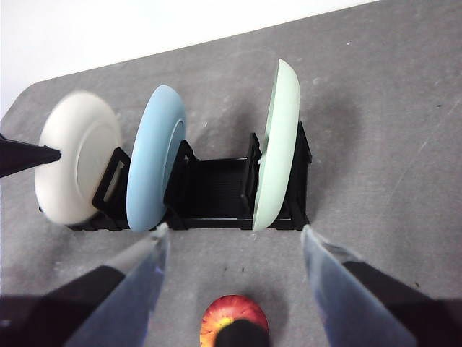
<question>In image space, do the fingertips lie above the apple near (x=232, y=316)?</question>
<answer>yes</answer>
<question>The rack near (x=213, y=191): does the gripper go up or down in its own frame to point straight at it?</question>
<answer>down</answer>
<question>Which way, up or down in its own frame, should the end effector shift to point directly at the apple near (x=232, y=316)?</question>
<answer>down</answer>
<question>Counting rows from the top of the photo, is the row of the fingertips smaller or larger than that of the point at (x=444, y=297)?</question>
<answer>smaller</answer>
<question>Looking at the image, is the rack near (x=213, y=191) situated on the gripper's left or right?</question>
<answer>left</answer>
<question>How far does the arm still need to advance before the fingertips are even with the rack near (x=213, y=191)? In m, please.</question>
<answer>0.339</answer>
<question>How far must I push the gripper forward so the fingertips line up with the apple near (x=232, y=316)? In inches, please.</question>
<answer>5.4</answer>
